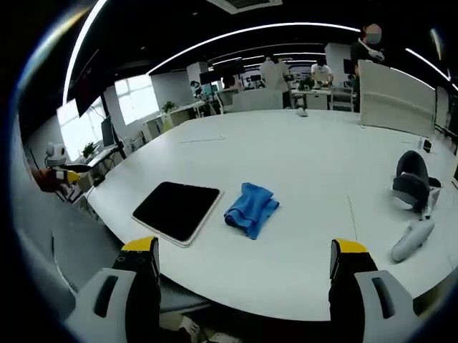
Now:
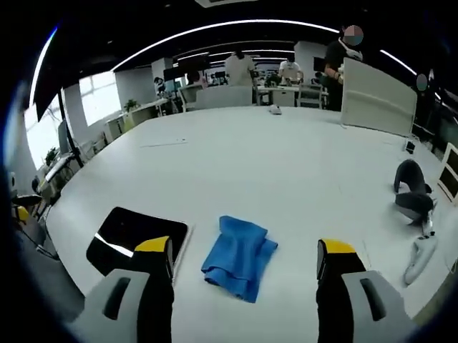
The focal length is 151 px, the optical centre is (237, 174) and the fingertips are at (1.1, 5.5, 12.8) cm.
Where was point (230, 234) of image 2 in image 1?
[246, 193]
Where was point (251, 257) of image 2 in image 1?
[257, 208]
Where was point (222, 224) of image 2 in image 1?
[243, 188]
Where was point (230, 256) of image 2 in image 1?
[244, 204]
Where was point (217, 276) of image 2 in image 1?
[233, 214]
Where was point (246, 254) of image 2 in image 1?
[255, 205]
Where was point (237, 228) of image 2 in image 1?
[252, 190]
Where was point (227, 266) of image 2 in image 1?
[240, 209]
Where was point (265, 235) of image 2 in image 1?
[270, 196]
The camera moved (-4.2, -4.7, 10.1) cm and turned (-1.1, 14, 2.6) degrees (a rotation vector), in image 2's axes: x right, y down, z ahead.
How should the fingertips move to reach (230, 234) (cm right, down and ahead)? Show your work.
In image 1: (246, 193)
Lens distortion: too large to triangulate
Estimated depth: about 18.5 cm
Right of the camera: about -1.0 cm
Down from the camera: about 7.9 cm
Offset = (right, down, depth) - fingertips = (-1.0, 7.9, 18.5) - (1.1, 5.5, 12.8) = (-2.1, 2.4, 5.7) cm
Between the fingers? no
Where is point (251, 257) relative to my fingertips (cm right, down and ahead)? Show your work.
In image 1: (257, 208)
Lens distortion: too large to triangulate
Estimated depth: about 16.3 cm
Right of the camera: about 1.6 cm
Down from the camera: about 10.1 cm
Offset = (right, down, depth) - fingertips = (1.6, 10.1, 16.3) - (1.1, 5.5, 12.8) = (0.5, 4.6, 3.5) cm
Between the fingers? no
